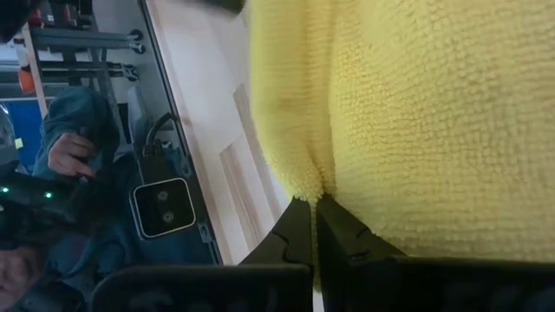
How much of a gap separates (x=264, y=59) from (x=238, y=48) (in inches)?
2.77

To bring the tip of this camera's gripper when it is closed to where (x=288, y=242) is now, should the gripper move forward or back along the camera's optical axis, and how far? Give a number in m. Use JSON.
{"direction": "back", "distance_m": 0.042}

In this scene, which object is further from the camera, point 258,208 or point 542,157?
point 258,208

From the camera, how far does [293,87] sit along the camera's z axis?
0.344 feet

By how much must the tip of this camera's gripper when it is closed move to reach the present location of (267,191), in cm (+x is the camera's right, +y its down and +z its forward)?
(-1.5, 0.2, 6.2)

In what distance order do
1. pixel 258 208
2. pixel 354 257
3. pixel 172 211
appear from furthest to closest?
pixel 172 211
pixel 258 208
pixel 354 257

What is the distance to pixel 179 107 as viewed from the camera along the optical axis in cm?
26.3

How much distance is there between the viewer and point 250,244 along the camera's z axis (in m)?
0.201

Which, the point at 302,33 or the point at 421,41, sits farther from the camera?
the point at 302,33

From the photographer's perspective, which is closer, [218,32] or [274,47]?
[274,47]

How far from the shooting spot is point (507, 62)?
0.068 metres

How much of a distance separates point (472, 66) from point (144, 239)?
243 mm

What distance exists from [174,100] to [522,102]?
0.259m

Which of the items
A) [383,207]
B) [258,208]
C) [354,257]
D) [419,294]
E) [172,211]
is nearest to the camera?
[419,294]

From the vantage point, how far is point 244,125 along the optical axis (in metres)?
0.179

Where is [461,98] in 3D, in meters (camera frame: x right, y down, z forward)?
(0.049, -0.016, 0.073)

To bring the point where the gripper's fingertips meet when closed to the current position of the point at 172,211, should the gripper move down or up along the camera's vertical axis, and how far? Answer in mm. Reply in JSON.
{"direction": "down", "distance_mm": 29}

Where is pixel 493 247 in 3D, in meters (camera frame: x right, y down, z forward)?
(0.055, 0.023, 0.070)

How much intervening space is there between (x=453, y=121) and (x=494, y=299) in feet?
0.173

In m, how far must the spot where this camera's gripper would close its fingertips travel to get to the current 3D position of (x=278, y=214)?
0.059

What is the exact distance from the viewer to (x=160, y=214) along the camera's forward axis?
0.788 feet

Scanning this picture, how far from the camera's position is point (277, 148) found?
0.103 meters

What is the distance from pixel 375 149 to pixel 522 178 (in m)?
0.036

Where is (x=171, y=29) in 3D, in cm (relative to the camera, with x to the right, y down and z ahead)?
(-9.1, -11.3, 24.6)

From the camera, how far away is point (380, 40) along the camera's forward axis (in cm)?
8.8

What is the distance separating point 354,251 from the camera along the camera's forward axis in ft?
0.206
